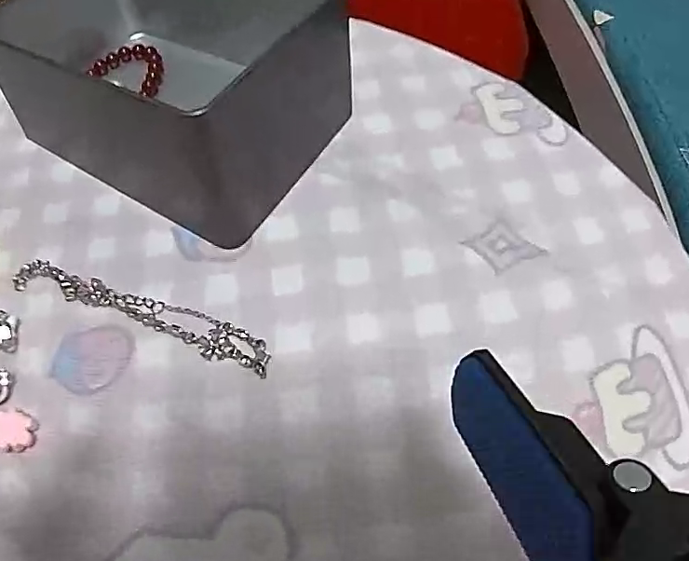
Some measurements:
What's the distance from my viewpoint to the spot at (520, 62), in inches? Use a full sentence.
Along the camera's viewing axis, the spot at (520, 62) is 43.5 in out.

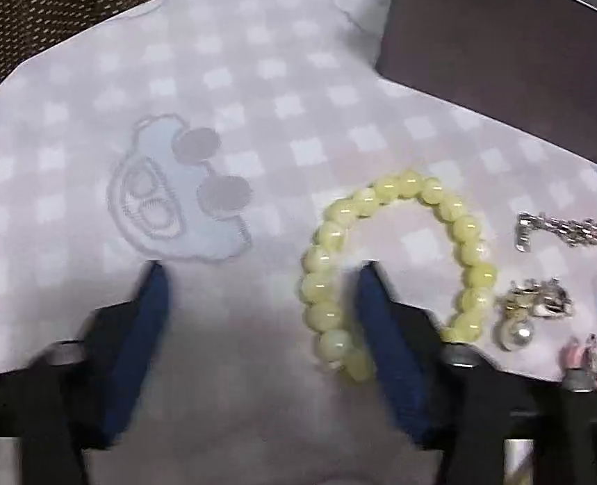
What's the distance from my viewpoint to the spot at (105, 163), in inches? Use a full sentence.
Along the camera's viewing axis, the spot at (105, 163) is 5.7 in out.

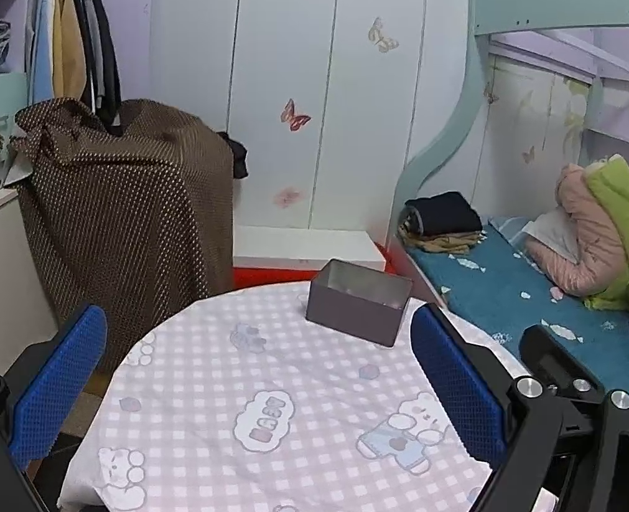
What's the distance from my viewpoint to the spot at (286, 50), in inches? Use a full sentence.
Along the camera's viewing axis, the spot at (286, 50) is 53.9 in out.

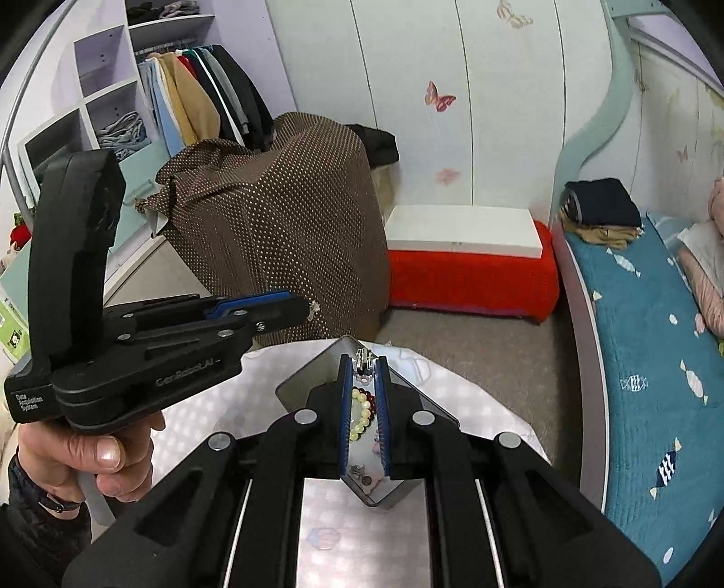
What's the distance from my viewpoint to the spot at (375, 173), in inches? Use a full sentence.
Along the camera's viewing axis, the spot at (375, 173) is 39.8 in out.

